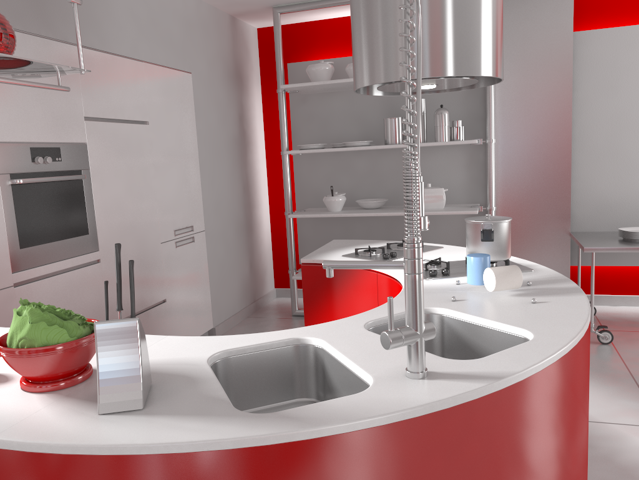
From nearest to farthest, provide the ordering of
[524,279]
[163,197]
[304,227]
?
[524,279] < [163,197] < [304,227]

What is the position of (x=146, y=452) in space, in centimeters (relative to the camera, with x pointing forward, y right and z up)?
(100, -31, -38)

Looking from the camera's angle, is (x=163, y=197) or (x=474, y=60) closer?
(x=474, y=60)

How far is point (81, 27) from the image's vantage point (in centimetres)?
298

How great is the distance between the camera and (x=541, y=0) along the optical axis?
4151 mm

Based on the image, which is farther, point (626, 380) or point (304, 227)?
point (304, 227)

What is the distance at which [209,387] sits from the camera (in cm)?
123

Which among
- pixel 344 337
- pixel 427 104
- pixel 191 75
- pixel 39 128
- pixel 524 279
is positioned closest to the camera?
pixel 344 337

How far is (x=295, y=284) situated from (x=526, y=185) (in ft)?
6.79

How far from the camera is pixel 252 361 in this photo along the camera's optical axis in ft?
4.92

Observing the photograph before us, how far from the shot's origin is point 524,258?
4477 mm

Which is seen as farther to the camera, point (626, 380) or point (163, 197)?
point (163, 197)

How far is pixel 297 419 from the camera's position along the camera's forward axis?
1.06m

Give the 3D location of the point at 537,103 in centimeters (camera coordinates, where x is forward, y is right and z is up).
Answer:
(427, 168, 105)

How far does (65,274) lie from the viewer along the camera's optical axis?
286 centimetres

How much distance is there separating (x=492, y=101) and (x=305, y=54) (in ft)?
6.13

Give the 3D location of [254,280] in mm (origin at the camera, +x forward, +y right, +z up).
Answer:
(5115, -603, -372)

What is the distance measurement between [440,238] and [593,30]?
6.37 feet

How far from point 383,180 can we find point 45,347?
3839 mm

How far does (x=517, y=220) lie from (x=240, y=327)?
243 cm

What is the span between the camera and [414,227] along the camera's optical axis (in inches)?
46.3

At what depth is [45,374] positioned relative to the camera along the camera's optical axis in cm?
124

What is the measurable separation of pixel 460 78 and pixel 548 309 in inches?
41.3
